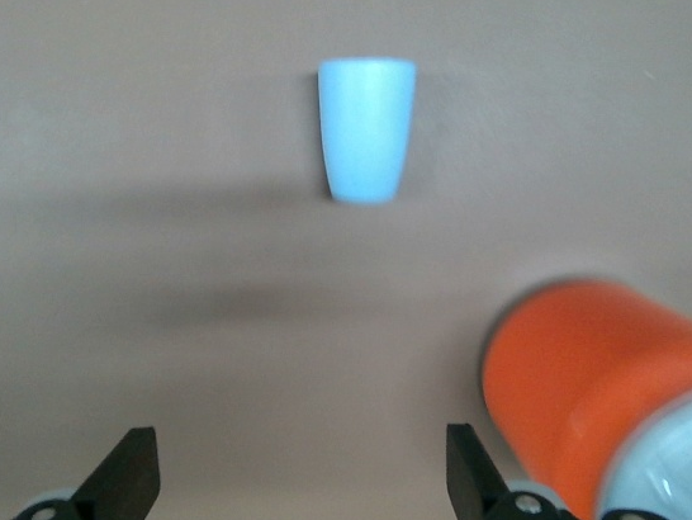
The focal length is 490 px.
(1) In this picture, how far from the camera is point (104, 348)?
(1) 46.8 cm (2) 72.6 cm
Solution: 1
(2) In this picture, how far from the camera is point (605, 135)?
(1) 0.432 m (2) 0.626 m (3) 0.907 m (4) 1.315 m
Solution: 1
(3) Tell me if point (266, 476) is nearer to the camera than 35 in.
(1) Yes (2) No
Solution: 1
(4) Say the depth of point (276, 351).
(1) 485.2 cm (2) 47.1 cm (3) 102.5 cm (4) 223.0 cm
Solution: 2
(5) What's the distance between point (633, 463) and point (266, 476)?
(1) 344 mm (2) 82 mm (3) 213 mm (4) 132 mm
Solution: 1
